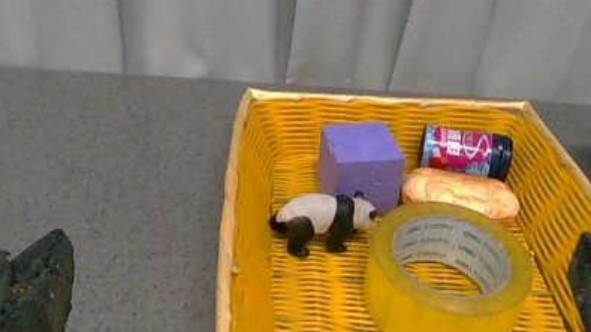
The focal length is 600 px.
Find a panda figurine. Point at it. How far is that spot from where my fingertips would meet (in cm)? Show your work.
Where the fingertips would meet: at (321, 250), depth ≈ 10.2 cm
Panda figurine: at (313, 214), depth ≈ 46.5 cm
Ahead = object depth − fingertip depth = 46.5 − 10.2 = 36.3 cm
Right of the fingertips ≈ 3.1 cm
Down from the fingertips ≈ 3.8 cm
Distance = √(ahead² + right² + down²) = √(36.3² + 3.1² + 3.8²) = 36.6 cm
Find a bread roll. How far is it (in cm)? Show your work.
Pixel: (487, 196)
Edges: (403, 181), (519, 204)
Apparent span = √((519 − 403)² + (204 − 181)²) = 118 px
Real span ≈ 9.6 cm
Distance = focal length × real span / apparent span = 600 × 9.6 / 118 = 48.8 cm
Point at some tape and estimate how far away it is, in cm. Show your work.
Pixel: (443, 326)
Edges: (370, 253), (519, 311)
Apparent span = √((519 − 370)² + (311 − 253)²) = 160 px
Real span ≈ 10.1 cm
Distance = focal length × real span / apparent span = 600 × 10.1 / 160 = 37.9 cm
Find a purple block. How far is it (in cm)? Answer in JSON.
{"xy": [359, 154], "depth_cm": 49.1}
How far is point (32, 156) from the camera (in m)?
0.588
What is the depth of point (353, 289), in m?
0.457
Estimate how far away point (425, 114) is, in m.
0.585
